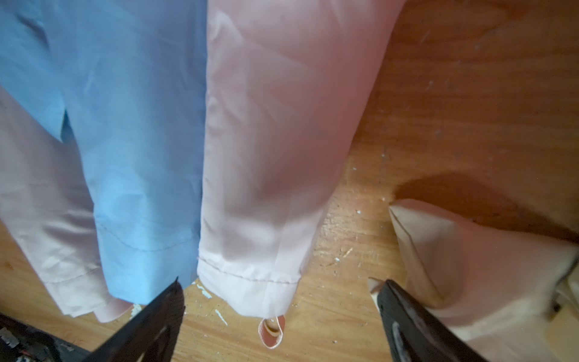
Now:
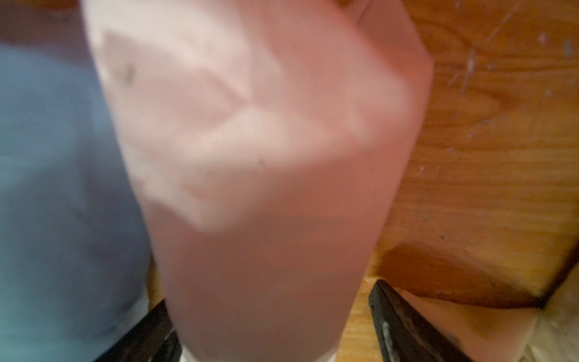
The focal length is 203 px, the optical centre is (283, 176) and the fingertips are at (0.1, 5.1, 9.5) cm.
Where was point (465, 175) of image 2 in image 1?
[476, 87]
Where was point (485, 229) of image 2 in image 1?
[505, 147]
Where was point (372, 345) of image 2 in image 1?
[390, 274]
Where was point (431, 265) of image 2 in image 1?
[451, 187]
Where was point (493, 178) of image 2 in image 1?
[507, 89]
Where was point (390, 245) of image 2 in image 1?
[405, 162]
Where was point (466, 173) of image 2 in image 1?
[477, 86]
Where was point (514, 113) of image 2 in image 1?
[522, 20]
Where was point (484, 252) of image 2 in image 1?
[507, 173]
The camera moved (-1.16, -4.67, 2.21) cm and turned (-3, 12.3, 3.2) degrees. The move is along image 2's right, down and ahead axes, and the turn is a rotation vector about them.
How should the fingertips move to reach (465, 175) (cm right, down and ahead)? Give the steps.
Match in image 1: (476, 87)
Lens distortion: small
Corrected for the turn = (476, 87) rotated by (3, -12.3, -3.2) degrees = (405, 81)
Parallax in y = 81 - 175 = -94 px
Pixels from centre = 81 - 176 = -95 px
Depth = (focal length × move down - pixels from centre × move ahead) / parallax = (203 × (-4.67) - (-95) × 2.21) / (-94) = (-948.01 - (-209.95)) / (-94) = -738.06 / (-94) = 7.9 cm
Right of the camera = (x - centre x) × depth / focal length = (465 - 283) × 7.9 / 203 = 7.1 cm
Down from the camera = (y - centre y) × depth / focal length = (175 - 176) × 7.9 / 203 = 0.0 cm
Offset = (right, down, depth) - fingertips = (7.1, 0.0, 7.9) - (0.1, 5.1, 9.5) = (7.0, -5.1, -1.6) cm
Is that point where the fingertips would close? no
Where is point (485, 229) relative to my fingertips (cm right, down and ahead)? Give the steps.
Match in image 1: (505, 147)
Lens distortion: small
Corrected for the turn = (505, 147) rotated by (3, -12.3, -3.2) degrees = (426, 133)
Parallax in y = 133 - 229 = -96 px
Pixels from centre = 133 - 176 = -43 px
Depth = (focal length × move down - pixels from centre × move ahead) / parallax = (203 × (-4.67) - (-43) × 2.21) / (-96) = (-948.01 - (-95.03)) / (-96) = -852.98 / (-96) = 8.9 cm
Right of the camera = (x - centre x) × depth / focal length = (485 - 283) × 8.9 / 203 = 8.9 cm
Down from the camera = (y - centre y) × depth / focal length = (229 - 176) × 8.9 / 203 = 2.3 cm
Offset = (right, down, depth) - fingertips = (8.9, 2.3, 8.9) - (0.1, 5.1, 9.5) = (8.8, -2.8, -0.6) cm
Is that point where the fingertips would close? no
